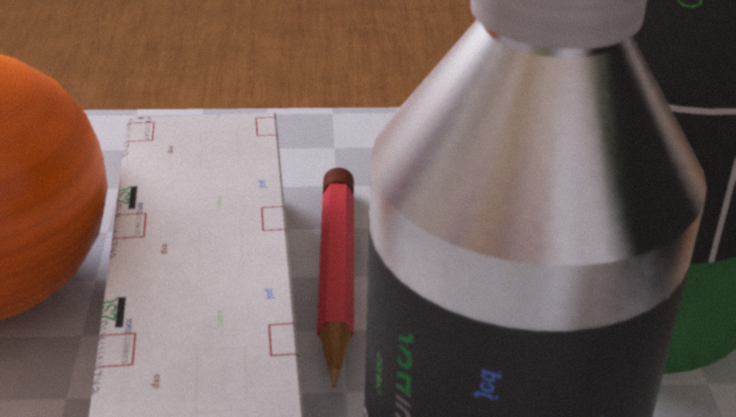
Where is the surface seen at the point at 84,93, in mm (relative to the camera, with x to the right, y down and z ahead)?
(-466, -189, 1761)

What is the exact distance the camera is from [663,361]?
0.214m

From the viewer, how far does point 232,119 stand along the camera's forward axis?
0.349 m

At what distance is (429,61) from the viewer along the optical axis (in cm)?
187.8

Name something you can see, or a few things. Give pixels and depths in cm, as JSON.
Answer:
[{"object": "pencil", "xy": [336, 269], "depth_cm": 32.6}]

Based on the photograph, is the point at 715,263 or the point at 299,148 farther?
the point at 299,148

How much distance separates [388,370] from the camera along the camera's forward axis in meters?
0.216

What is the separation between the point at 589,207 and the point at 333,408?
13.3 centimetres

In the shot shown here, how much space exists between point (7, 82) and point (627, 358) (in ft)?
0.603

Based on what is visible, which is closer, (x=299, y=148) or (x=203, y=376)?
(x=203, y=376)

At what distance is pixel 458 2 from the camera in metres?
2.084

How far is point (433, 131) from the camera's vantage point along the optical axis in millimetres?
190

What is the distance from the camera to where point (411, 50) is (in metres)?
1.910

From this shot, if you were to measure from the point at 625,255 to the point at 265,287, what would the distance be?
121mm

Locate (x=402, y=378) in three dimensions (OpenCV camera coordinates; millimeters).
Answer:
(7, 34, 212)

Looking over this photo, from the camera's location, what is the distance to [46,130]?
289mm

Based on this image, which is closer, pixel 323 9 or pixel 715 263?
pixel 715 263

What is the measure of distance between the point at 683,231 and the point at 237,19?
187.1cm
